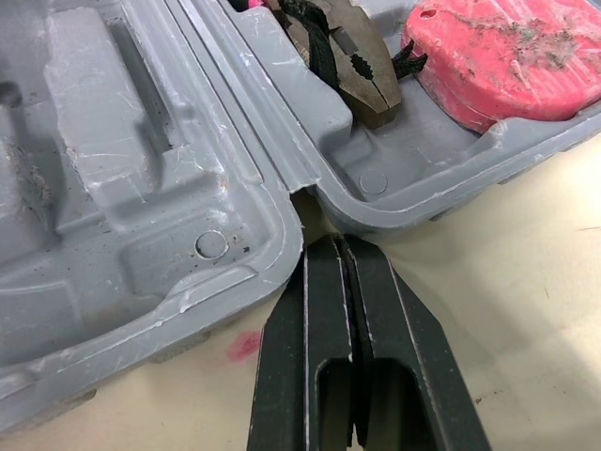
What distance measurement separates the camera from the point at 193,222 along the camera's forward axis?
0.096m

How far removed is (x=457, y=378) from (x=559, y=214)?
0.266 feet

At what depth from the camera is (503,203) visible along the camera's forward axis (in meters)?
0.110

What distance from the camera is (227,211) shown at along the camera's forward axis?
9.7 cm

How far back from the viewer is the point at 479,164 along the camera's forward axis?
0.276 ft

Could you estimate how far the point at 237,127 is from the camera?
3.50 inches

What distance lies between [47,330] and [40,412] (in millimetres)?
24

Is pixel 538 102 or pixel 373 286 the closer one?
pixel 373 286

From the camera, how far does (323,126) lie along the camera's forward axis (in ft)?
0.296

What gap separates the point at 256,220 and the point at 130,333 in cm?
3.6

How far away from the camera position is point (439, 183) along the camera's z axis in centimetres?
8.4

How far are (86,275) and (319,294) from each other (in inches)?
2.28

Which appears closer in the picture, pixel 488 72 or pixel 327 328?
pixel 327 328

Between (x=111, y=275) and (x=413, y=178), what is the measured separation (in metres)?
0.081

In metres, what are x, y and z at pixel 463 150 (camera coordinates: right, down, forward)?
(0.045, -0.020, 0.101)

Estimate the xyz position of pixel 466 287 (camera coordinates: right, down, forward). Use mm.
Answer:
(45, 17, 99)

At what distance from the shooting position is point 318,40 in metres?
0.103

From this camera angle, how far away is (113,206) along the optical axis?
8.5 cm

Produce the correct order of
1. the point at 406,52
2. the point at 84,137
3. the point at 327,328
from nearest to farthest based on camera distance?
1. the point at 327,328
2. the point at 84,137
3. the point at 406,52

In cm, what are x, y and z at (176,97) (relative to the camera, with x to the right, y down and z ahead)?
(-3.2, -3.3, 9.4)

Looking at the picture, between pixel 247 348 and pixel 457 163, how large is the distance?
2.72 inches

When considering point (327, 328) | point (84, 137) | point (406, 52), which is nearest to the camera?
point (327, 328)

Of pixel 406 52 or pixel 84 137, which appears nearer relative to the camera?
pixel 84 137
